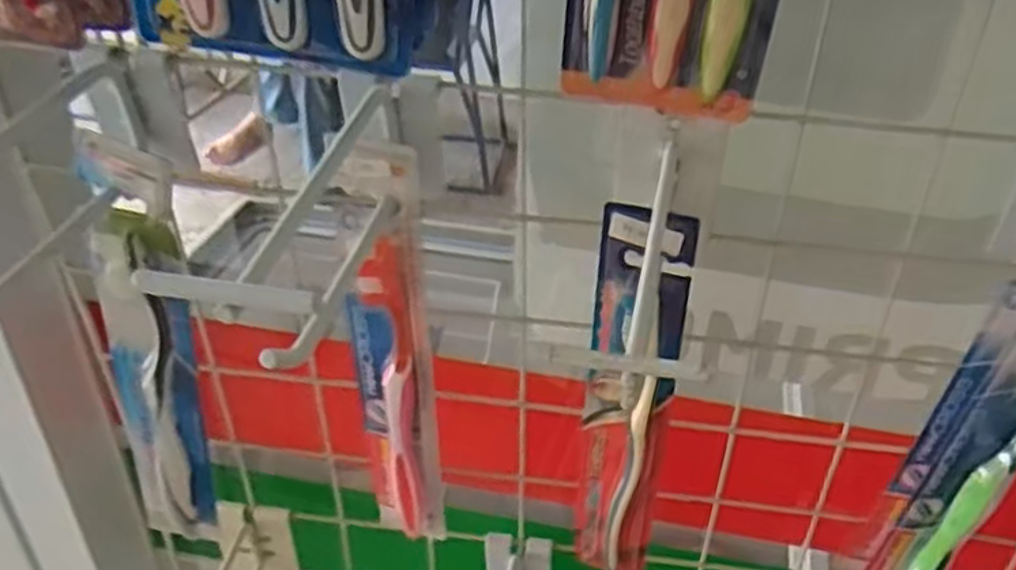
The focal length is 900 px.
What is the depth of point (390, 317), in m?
0.42
